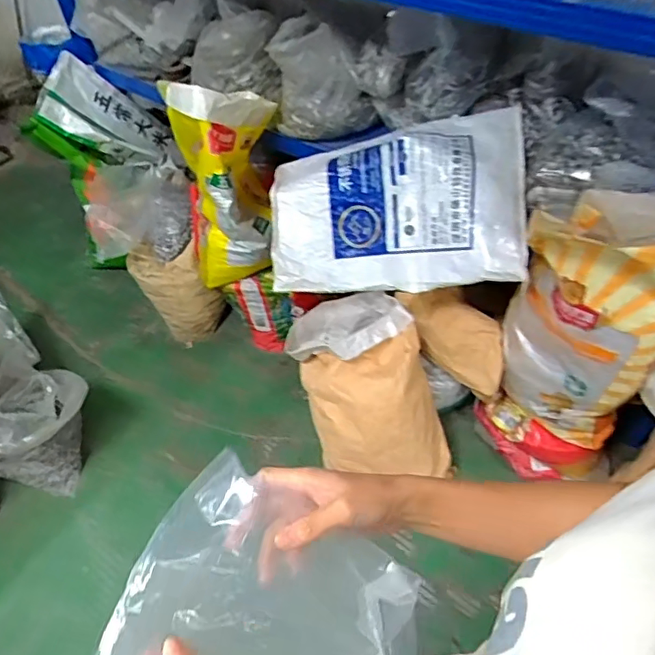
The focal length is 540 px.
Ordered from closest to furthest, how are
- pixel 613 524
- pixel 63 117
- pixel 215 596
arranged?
1. pixel 613 524
2. pixel 215 596
3. pixel 63 117

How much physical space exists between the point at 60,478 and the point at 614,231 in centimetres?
145.7

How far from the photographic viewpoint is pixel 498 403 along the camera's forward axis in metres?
1.382

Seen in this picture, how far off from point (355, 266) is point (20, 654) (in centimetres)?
119.1

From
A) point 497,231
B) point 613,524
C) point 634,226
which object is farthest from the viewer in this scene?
point 497,231

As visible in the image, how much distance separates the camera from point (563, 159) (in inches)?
45.40

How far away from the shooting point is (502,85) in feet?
4.187

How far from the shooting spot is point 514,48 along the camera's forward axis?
118.9cm

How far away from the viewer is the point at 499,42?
3.892 ft

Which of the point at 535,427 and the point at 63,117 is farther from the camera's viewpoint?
the point at 63,117

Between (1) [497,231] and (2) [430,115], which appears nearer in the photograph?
(1) [497,231]

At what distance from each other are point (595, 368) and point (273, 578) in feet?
3.067

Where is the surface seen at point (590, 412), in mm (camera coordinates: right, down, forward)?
(594, 193, 1229)

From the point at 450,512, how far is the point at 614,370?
843 millimetres

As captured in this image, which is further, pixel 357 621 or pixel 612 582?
pixel 357 621

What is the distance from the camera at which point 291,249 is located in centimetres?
121.4

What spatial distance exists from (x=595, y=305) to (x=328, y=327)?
1.998 ft

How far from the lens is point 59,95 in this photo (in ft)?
5.626

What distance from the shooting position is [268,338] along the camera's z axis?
1.701m

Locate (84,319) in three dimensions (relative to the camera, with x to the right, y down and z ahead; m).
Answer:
(-0.841, -0.027, 1.841)

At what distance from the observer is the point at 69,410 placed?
1.363 meters

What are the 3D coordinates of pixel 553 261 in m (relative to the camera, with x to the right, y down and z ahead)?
(0.459, -0.134, 1.103)

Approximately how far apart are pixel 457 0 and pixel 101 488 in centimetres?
141.7
